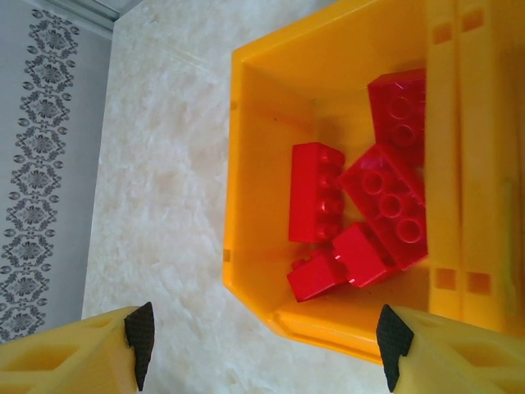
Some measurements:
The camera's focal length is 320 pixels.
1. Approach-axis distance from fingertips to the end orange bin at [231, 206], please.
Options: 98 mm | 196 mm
98 mm
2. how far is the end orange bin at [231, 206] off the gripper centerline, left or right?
left 18 mm
